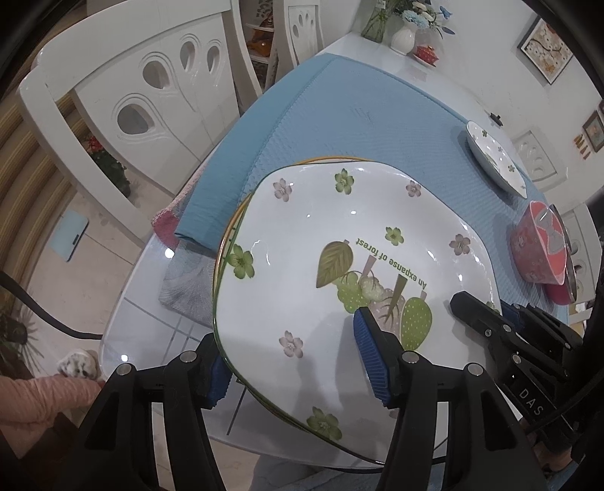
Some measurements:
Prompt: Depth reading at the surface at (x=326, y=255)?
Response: Around 139 mm

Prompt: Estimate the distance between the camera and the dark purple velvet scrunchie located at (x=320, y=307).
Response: Not in the image

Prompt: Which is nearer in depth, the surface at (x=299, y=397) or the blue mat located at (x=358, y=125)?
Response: The surface at (x=299, y=397)

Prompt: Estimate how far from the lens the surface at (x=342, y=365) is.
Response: Around 110 mm

